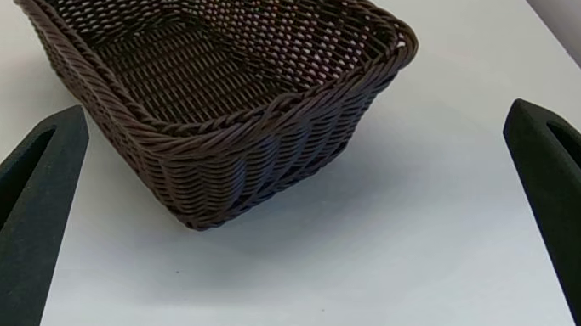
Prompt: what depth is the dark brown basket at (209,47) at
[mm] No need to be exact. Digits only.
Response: 501

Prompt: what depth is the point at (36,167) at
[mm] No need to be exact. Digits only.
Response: 97

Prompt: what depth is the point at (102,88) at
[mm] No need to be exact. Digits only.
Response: 308

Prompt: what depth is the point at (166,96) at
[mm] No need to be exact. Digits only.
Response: 445

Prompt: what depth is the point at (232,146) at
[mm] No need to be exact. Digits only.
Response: 293

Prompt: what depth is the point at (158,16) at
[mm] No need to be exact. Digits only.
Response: 530

